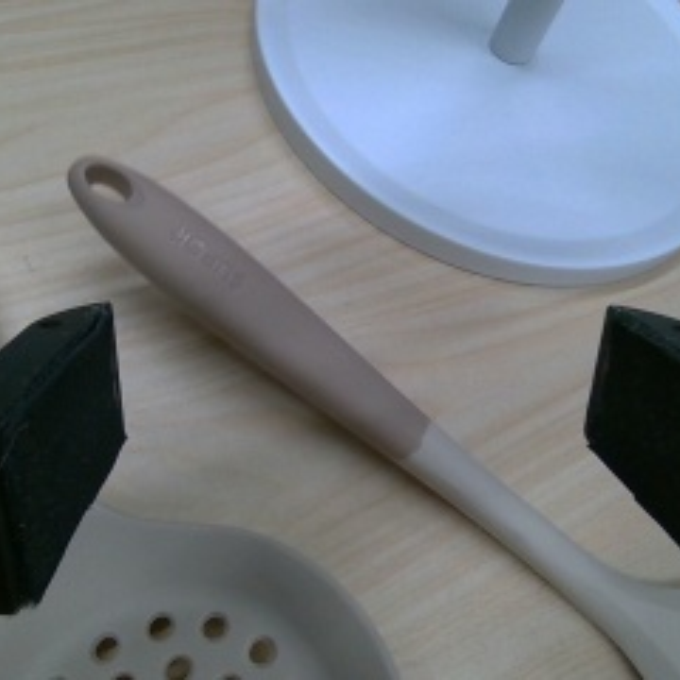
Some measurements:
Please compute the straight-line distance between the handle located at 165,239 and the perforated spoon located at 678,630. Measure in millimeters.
The distance is about 173 millimeters.
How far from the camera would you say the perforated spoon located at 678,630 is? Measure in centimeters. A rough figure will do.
Around 17 centimeters.
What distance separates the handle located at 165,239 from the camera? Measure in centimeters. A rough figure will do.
Maybe 16 centimeters.
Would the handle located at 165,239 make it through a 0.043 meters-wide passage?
Yes.
